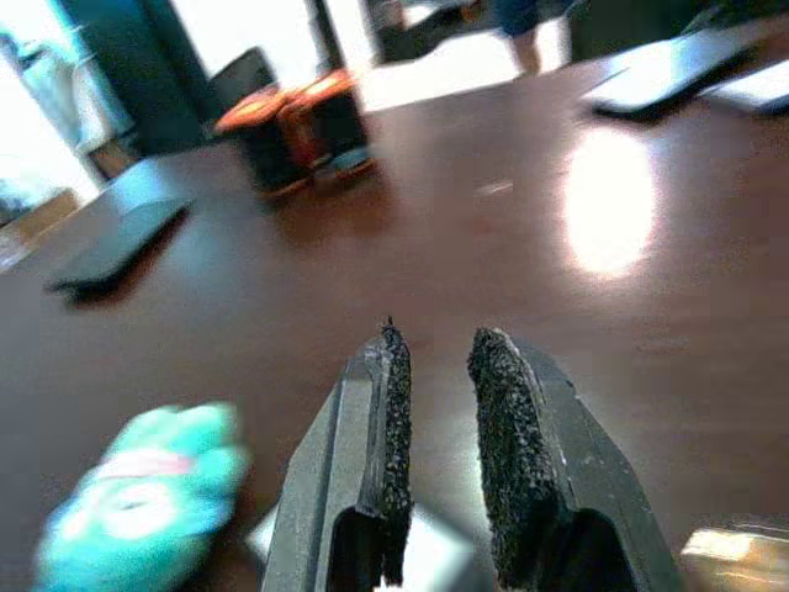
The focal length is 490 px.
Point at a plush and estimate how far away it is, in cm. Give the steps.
Position in the image: (142, 500)
Endpoints: (95, 467), (204, 558)
Span in the image = sqrt((204 - 95)^2 + (558 - 467)^2) = 142 px
True span ≈ 5.8 cm
Distance = focal length * true span / span in the image = 490 * 5.8 / 142 = 20.0 cm
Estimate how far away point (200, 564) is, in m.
0.200
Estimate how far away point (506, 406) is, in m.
0.082
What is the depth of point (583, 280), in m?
0.266
